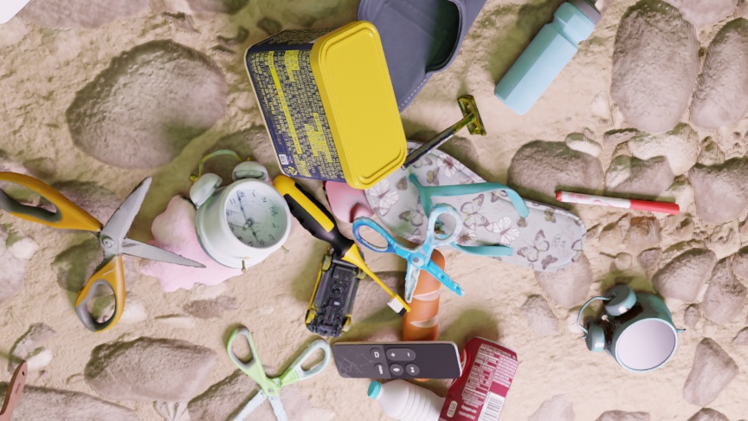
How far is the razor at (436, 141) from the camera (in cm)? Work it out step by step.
Opposite edges: (403, 163), (485, 130)
Physical size across the view ≈ 8.6 cm
Size in pixels = √((485 - 403)² + (163 - 130)²) = 88 px
Focal length ≈ 790 px
Depth = focal length · physical size / size in pixels = 790 · 8.6 / 88 = 77.2 cm
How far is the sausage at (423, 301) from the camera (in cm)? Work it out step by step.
Opposite edges: (435, 249), (427, 340)
Physical size across the view ≈ 10.0 cm
Size in pixels = √((435 - 427)² + (340 - 249)²) = 91 px
Depth = focal length · physical size / size in pixels = 790 · 10.0 / 91 = 86.8 cm
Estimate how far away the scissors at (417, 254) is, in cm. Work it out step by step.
Opposite edges: (352, 228), (461, 228)
Physical size across the view ≈ 10.9 cm
Size in pixels = 461 - 352 = 109 px
Depth = focal length · physical size / size in pixels = 790 · 10.9 / 109 = 79.0 cm
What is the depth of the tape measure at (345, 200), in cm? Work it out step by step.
Opposite edges: (335, 181), (348, 223)
Physical size across the view ≈ 4.5 cm
Size in pixels = √((348 - 335)² + (223 - 181)²) = 44 px
Depth = focal length · physical size / size in pixels = 790 · 4.5 / 44 = 80.8 cm
